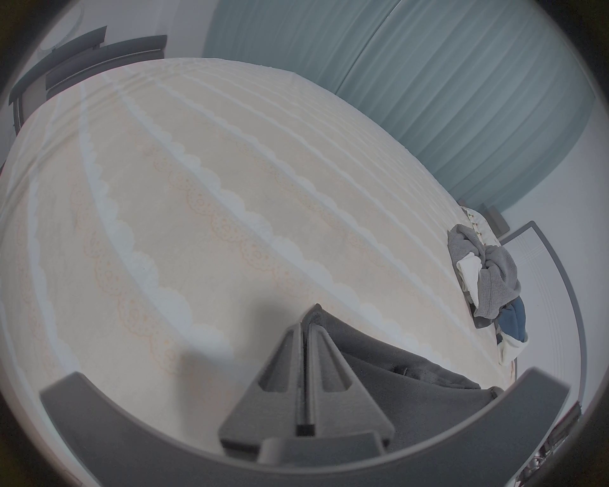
In the depth comparison of the surface at (x=357, y=226) and the surface at (x=261, y=212), the closer one is the surface at (x=261, y=212).
Going straight from the surface at (x=357, y=226) to the surface at (x=196, y=267) covers 14.8 centimeters.
From where the picture was taken, the surface at (x=196, y=267) is about 8.6 centimeters away.
Seen from the camera, the surface at (x=425, y=183) lies further off than the surface at (x=239, y=356) by about 42.7 centimeters.
The distance between the camera and the surface at (x=369, y=310) comes out to 12.3 centimeters.
The surface at (x=333, y=119) appears at a camera distance of 36.6 centimeters.
